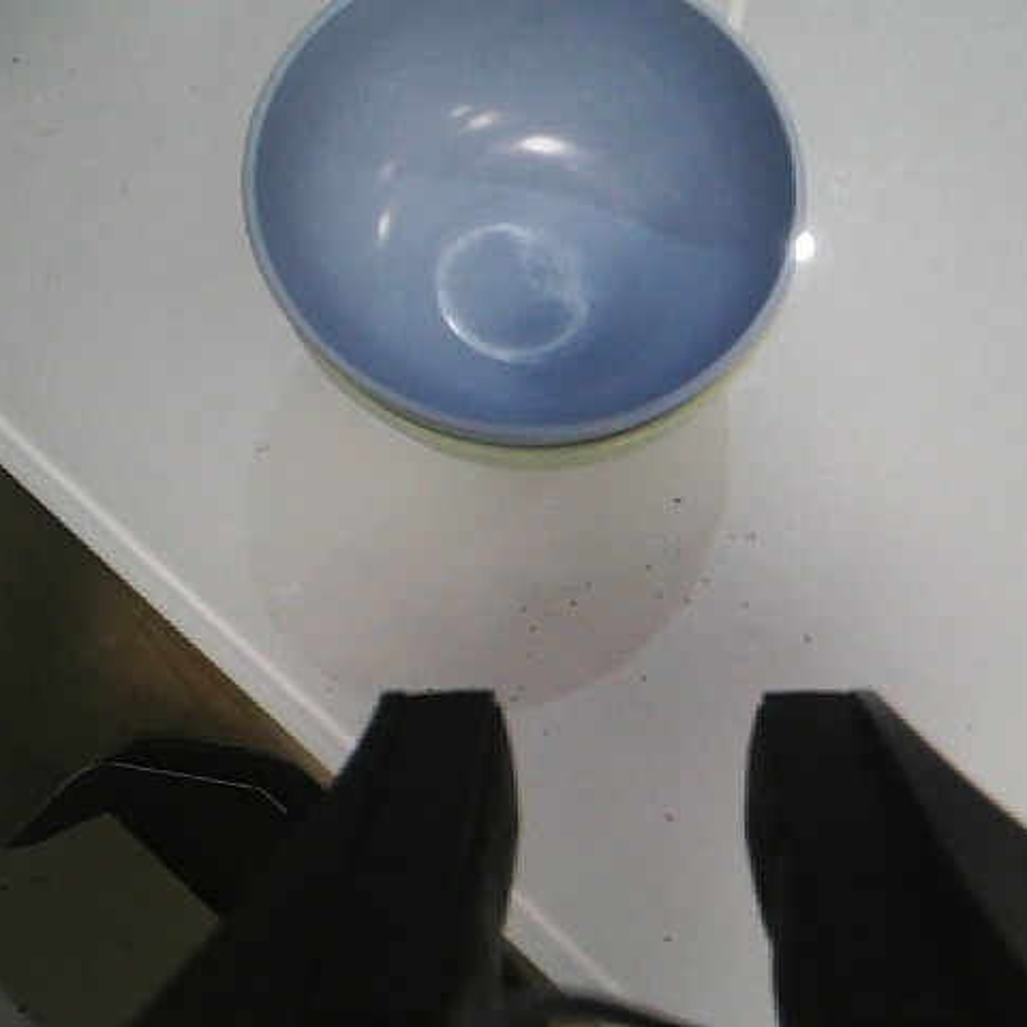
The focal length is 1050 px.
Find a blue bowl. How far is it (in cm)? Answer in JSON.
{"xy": [523, 204], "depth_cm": 32.2}
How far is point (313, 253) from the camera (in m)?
0.273
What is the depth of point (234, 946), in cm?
7.8
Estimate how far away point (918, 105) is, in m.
0.354
